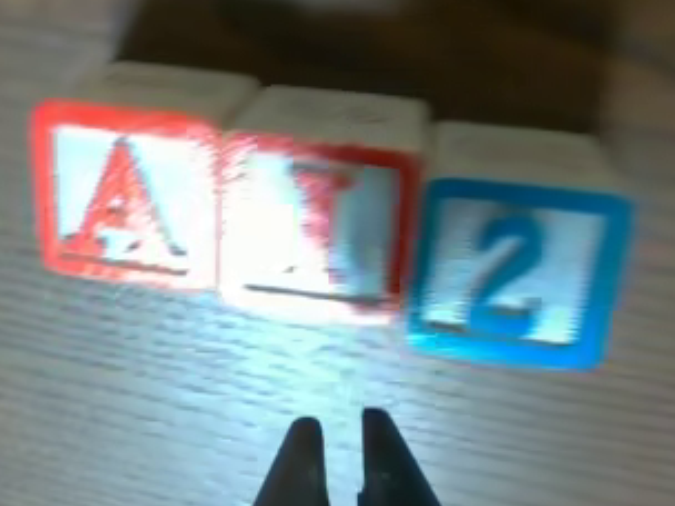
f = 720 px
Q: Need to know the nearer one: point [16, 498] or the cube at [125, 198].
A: That would be the cube at [125, 198].
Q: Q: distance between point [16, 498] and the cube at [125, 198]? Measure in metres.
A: My estimate is 0.11 metres.
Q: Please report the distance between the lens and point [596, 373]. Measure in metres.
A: 0.15 metres, roughly.
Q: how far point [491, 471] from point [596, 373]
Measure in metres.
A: Close to 0.03 metres.
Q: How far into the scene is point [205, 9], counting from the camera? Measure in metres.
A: 0.13 metres, roughly.
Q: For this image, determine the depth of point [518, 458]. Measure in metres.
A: Around 0.16 metres.
